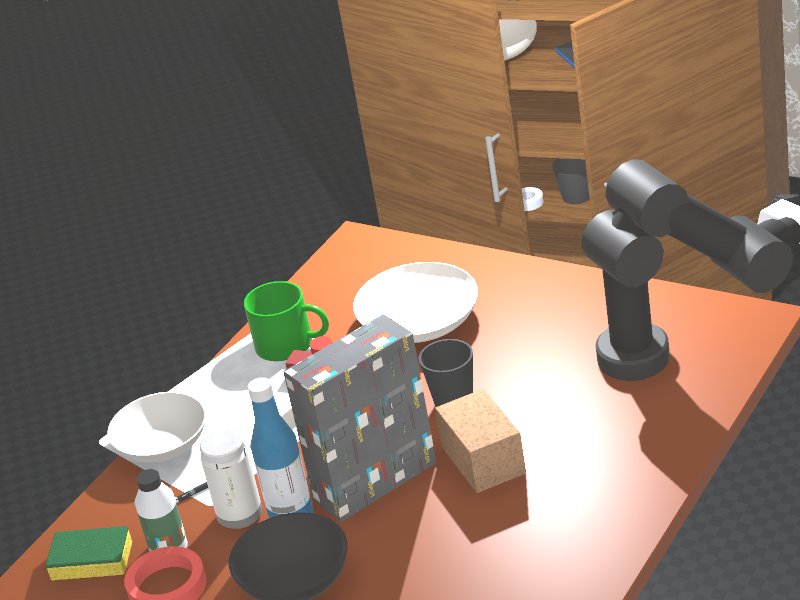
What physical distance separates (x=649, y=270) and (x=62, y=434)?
1712 mm

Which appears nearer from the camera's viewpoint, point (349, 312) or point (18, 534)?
point (349, 312)

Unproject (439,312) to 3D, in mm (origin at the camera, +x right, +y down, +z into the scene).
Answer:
(59, 19, 2854)

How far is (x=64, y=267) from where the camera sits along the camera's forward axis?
4426 mm

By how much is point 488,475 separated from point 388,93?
4.967ft

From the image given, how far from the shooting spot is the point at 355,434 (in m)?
2.455

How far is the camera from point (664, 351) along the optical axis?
8.687 feet

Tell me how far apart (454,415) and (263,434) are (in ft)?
0.910

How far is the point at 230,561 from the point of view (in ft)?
7.864

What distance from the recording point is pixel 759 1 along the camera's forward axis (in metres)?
3.560

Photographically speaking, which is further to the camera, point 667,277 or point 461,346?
point 667,277

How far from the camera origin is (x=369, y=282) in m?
2.876

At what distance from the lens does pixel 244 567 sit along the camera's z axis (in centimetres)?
242.2

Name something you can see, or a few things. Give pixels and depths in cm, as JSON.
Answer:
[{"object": "bowl", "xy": [419, 298], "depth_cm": 288.9}, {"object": "sponge", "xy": [89, 553], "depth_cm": 248.4}]

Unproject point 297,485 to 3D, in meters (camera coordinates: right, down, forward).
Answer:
(-0.133, 0.241, 2.457)

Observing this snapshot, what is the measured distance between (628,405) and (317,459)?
17.76 inches

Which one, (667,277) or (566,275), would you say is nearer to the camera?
(566,275)

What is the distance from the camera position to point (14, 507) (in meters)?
3.725
